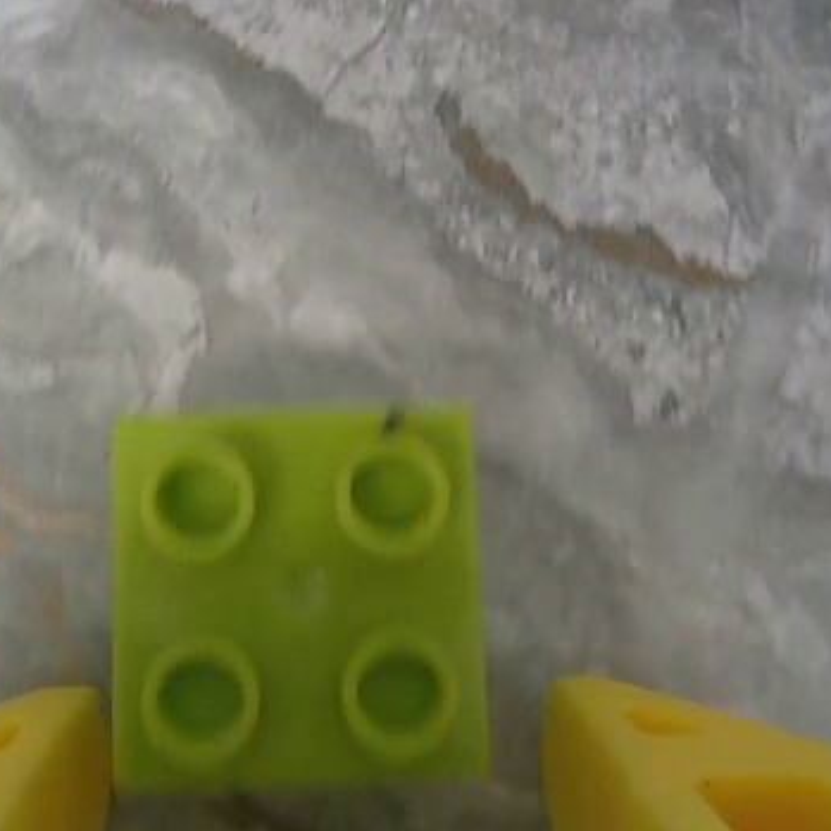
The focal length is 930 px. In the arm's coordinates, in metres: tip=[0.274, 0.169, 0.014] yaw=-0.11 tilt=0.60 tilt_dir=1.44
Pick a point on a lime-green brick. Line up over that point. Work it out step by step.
Lime-green brick: at (301, 613)
Where the gripper would land: (323, 729)
Gap right in the image ≈ -0.001 m
Gap up in the image ≈ 0.013 m
Image right, in the arm's axes = (cos(yaw), sin(yaw)) = (cos(-0.11), sin(-0.11)) = (0.994, -0.110)
Image up, in the arm's axes = (-sin(yaw), cos(yaw)) = (0.110, 0.994)
Move = gap right × image right + gap up × image up = -0.001 × (0.994, -0.110) + 0.013 × (0.110, 0.994) = (0.000, 0.013) m
New position = tip + move = (0.274, 0.169) + (0.000, 0.013) = (0.274, 0.182) m
Length of the move = √(0.000² + 0.013²) = 0.013 m
Lined up before moving (within 0.02 m)? 0.013 < 0.02, so yes
